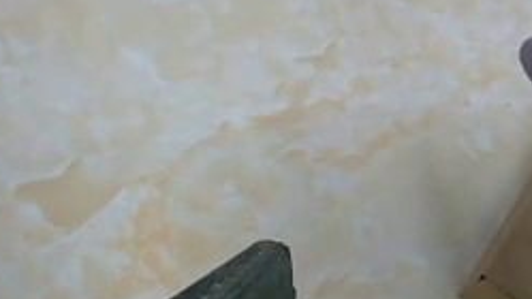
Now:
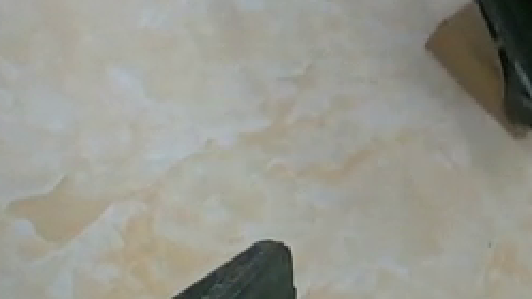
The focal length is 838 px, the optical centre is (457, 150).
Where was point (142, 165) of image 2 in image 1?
[154, 148]
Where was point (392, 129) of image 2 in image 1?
[414, 113]
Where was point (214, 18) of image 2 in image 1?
out of view
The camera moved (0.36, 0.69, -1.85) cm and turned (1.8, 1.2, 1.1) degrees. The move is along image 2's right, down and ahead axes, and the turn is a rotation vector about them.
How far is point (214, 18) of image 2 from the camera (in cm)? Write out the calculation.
Same point in image 1: out of view, so can't triangulate
Depth by eye ≈ 46.6 cm
